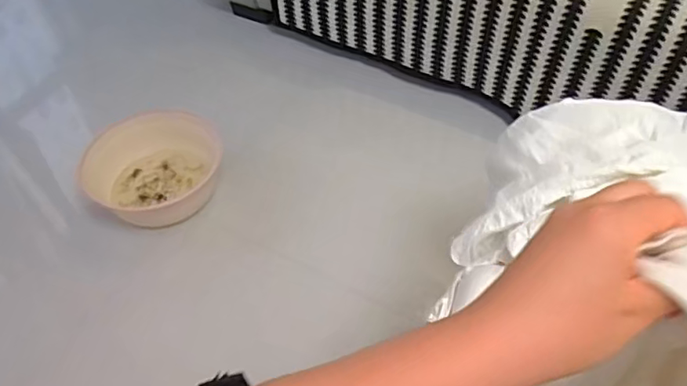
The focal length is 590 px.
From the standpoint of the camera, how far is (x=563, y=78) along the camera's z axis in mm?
1390

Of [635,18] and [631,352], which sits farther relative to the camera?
[635,18]

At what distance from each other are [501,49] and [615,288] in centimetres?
128.8

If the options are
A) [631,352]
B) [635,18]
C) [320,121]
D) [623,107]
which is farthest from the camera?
[320,121]

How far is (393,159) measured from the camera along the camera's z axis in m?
1.755

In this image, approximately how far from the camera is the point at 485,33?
1440 mm

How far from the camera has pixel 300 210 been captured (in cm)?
149.7

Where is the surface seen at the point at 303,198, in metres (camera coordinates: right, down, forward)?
(-0.100, 0.015, 1.489)

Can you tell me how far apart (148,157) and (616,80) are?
1.147 m

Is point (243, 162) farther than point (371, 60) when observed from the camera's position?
No

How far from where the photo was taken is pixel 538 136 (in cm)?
84.1

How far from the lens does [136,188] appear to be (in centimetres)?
145.8

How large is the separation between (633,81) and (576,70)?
0.128 metres

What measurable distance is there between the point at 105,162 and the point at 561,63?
1.121m

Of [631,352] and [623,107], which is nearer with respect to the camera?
[631,352]

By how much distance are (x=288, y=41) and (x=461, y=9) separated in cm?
65.8

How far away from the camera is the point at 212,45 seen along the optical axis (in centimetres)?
205.1

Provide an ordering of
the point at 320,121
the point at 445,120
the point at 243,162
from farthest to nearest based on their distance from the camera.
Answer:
1. the point at 320,121
2. the point at 445,120
3. the point at 243,162

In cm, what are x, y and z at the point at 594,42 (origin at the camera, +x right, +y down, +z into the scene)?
(56.0, -33.5, 129.0)

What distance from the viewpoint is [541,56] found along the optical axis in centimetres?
138.6

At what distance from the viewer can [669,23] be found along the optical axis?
3.970 ft

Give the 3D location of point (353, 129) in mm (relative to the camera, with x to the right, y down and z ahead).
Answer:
(31, -204, 1868)

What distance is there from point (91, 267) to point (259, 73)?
81.7 centimetres
